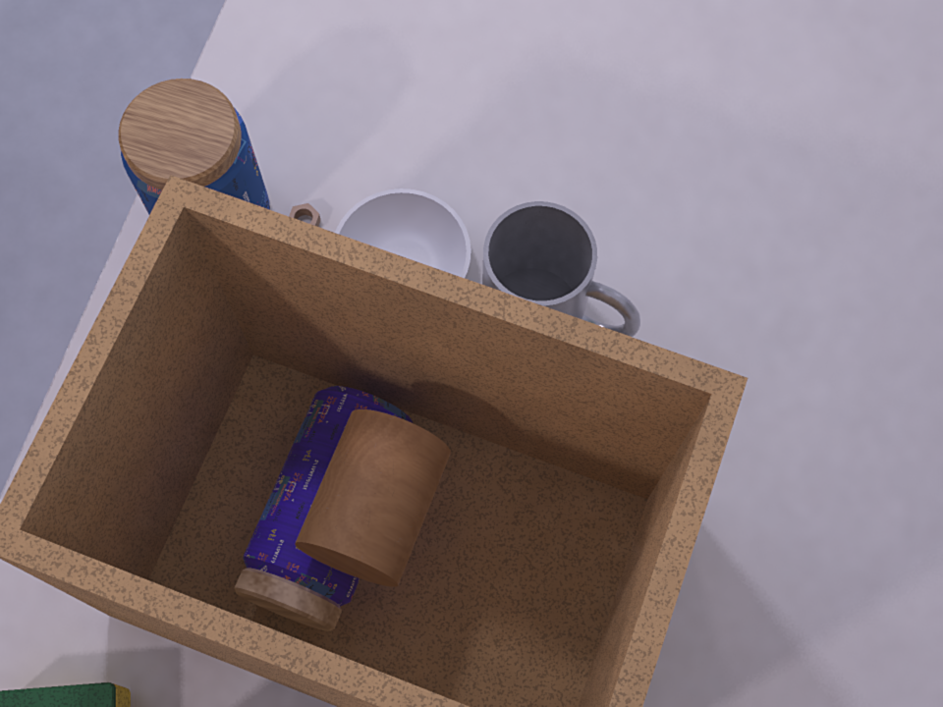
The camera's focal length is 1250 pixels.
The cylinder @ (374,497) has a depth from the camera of 26 inches.
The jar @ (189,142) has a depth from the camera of 29 inches.
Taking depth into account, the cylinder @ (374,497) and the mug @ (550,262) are 9 inches apart.
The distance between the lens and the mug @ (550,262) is 33 inches.
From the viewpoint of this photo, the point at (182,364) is 27 inches away.
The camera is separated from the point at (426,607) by 30 inches.
